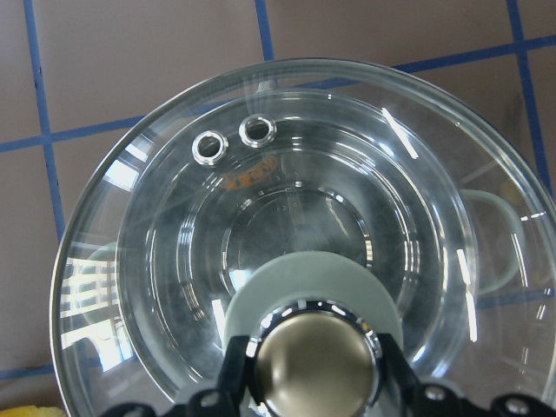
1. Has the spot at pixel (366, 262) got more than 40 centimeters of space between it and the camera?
No.
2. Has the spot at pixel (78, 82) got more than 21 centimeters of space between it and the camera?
Yes.
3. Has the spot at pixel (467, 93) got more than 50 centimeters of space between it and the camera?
No.
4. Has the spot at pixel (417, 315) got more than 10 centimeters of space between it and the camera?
Yes.
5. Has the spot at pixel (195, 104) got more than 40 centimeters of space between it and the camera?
No.
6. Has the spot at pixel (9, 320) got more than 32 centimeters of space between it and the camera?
Yes.
